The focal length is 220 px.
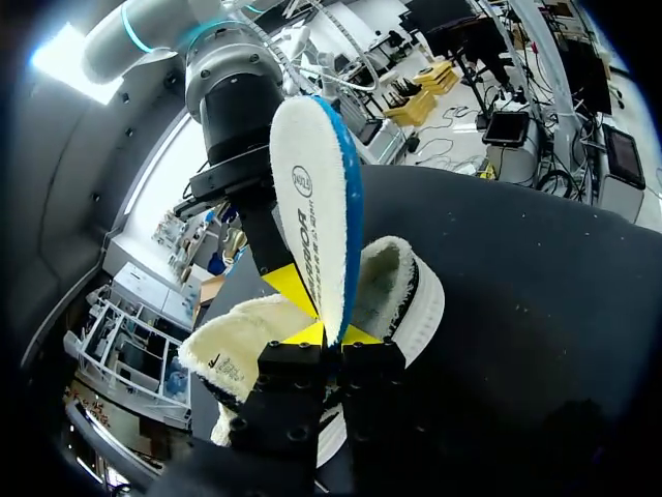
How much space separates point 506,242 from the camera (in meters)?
0.13

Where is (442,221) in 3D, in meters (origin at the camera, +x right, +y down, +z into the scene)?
(0.101, -0.020, 0.184)

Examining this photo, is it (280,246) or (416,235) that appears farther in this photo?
(416,235)

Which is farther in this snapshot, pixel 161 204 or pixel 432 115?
pixel 161 204

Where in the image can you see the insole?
(310, 198)

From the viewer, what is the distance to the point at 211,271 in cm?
371.3

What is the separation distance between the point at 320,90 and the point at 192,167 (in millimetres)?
3494

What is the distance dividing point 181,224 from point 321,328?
503.3cm

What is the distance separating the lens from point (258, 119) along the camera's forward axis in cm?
11.7

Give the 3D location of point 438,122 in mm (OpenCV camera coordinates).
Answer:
(933, -1070, 1573)

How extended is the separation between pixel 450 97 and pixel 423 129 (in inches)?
24.21

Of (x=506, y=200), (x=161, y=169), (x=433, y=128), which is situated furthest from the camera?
(x=161, y=169)

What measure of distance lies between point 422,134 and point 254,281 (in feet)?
6.14

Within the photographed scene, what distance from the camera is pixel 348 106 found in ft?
5.10

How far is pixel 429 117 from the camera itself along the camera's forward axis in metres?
1.71

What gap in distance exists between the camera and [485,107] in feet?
3.46

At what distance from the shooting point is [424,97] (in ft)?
5.46

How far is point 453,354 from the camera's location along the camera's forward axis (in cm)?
11.7
